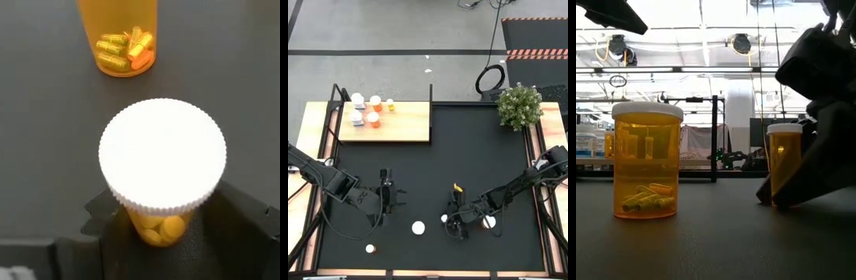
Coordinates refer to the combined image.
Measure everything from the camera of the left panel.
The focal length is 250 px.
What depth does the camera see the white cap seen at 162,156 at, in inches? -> 2 inches.
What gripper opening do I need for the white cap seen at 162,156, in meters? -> 0.03 meters.
